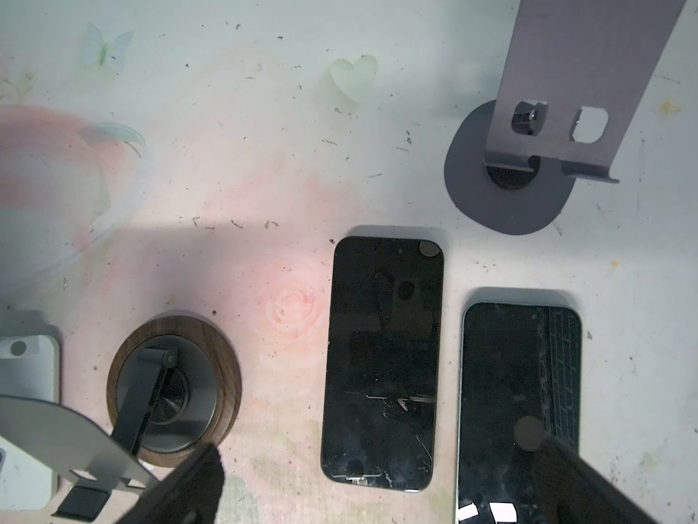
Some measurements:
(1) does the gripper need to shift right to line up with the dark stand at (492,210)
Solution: Yes.
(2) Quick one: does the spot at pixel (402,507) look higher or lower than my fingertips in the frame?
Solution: Lower.
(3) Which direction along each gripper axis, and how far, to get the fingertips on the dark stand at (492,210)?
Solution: 80 mm right, 24 mm up and 148 mm forward.
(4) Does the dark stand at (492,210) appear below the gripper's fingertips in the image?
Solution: No.
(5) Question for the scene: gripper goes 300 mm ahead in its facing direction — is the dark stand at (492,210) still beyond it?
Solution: No.
